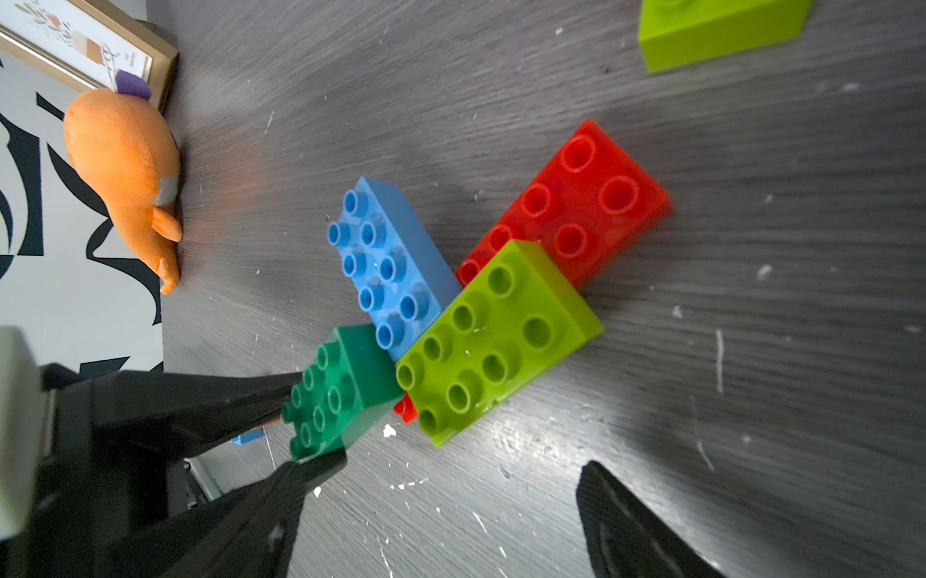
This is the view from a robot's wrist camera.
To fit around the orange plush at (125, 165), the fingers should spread 10.8 cm.
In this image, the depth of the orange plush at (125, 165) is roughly 37.6 cm.
